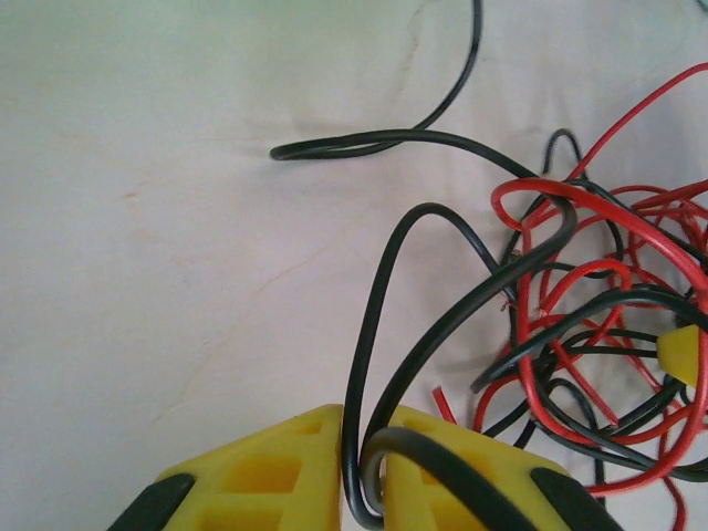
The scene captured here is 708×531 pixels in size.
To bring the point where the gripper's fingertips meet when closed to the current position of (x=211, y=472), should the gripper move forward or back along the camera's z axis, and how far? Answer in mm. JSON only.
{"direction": "back", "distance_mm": 29}

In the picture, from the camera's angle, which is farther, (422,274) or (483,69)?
(483,69)

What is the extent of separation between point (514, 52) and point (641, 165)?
113mm

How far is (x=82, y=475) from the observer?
98mm

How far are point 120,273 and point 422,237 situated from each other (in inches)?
4.05

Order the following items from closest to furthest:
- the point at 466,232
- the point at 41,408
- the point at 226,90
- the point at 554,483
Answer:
the point at 554,483 < the point at 41,408 < the point at 226,90 < the point at 466,232

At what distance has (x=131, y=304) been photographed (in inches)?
4.42

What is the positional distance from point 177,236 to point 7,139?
47mm

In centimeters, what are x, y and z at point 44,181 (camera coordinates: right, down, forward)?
(-7.9, -2.1, 11.0)

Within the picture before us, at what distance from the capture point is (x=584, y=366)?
0.625ft

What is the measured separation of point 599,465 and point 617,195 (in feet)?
0.49

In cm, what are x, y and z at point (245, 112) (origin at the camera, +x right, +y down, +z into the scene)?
(-3.6, -5.1, 14.4)

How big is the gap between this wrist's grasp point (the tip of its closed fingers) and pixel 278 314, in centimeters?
4.9

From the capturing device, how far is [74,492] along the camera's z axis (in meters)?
0.10

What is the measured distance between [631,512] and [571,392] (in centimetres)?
5.8

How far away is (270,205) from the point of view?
0.14 metres

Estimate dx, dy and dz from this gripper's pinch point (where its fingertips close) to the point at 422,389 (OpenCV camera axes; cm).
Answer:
(2.1, 0.8, 5.4)

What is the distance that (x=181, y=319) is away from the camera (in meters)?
0.12

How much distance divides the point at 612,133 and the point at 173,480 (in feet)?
0.93

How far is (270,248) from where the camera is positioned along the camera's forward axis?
135 mm

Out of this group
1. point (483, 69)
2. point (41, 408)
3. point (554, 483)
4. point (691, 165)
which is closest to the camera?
point (554, 483)

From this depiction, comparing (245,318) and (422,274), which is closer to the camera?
(245,318)

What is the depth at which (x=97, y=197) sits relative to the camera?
0.12m

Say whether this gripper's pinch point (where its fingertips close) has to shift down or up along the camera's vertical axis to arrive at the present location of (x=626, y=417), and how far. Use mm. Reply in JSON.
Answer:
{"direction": "down", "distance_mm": 29}

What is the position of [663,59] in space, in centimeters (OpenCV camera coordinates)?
(24.2, -16.2, 33.8)

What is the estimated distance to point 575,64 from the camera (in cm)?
26.6

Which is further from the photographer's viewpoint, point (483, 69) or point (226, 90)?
point (483, 69)
